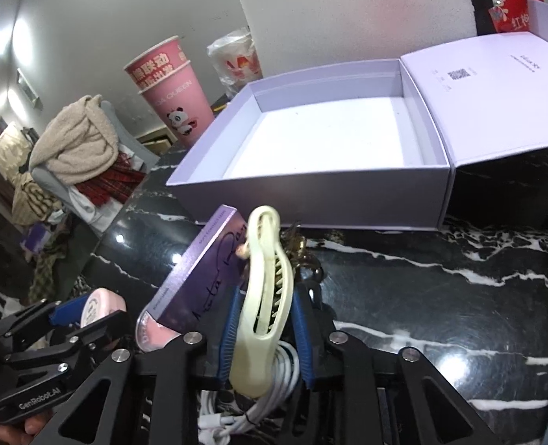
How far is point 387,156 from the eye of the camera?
203 mm

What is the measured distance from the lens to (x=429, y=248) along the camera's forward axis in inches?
5.56

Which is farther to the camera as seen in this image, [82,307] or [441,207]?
[82,307]

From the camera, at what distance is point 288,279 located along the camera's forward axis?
118 millimetres

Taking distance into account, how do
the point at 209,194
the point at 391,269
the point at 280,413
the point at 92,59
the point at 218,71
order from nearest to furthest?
the point at 280,413
the point at 391,269
the point at 209,194
the point at 218,71
the point at 92,59

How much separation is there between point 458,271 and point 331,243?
9.5 centimetres

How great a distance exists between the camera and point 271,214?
0.15 metres

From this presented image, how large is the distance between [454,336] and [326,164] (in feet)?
0.60

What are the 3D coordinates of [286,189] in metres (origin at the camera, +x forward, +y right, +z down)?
(0.161, 0.008, -0.022)

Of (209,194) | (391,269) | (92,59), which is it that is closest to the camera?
(391,269)

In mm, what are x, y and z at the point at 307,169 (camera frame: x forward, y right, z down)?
(230, 33, -52)

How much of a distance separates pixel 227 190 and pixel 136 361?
13.8 cm

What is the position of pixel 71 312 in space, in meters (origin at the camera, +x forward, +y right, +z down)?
(0.141, -0.171, 0.075)

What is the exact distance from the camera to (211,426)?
3.95 inches

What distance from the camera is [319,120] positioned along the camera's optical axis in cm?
28.2

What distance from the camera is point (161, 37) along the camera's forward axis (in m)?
0.54

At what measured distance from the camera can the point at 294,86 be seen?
0.30 meters

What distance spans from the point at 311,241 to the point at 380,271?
0.06 m

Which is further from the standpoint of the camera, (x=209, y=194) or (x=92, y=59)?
(x=92, y=59)

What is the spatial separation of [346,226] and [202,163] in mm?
160

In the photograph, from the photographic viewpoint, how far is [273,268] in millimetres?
123

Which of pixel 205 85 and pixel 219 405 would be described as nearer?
pixel 219 405

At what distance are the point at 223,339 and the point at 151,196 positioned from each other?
1.008ft
